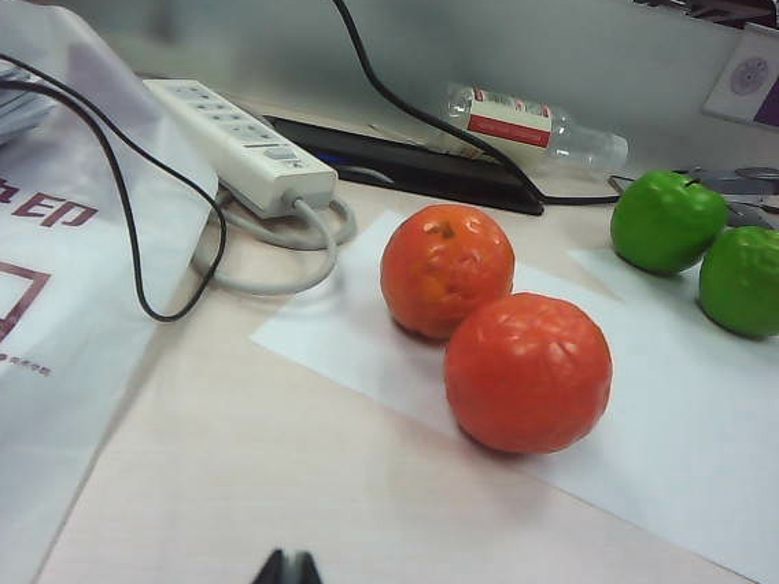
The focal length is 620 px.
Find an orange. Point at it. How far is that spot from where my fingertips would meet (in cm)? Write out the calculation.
Where the fingertips would meet: pixel (291, 562), depth ≈ 9.5 cm
Orange: pixel (447, 257), depth ≈ 33.1 cm
Ahead = object depth - fingertip depth = 33.1 - 9.5 = 23.6 cm
Right of the fingertips ≈ 6.0 cm
Down from the fingertips ≈ -6.8 cm
Straight-line distance = √(ahead² + right² + down²) = √(23.6² + 6.0² + (-6.8)²) = 25.3 cm
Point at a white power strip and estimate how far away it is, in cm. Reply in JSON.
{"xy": [262, 167], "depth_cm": 41.3}
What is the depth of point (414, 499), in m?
0.27
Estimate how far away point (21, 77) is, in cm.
35.1
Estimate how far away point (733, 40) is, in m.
0.61
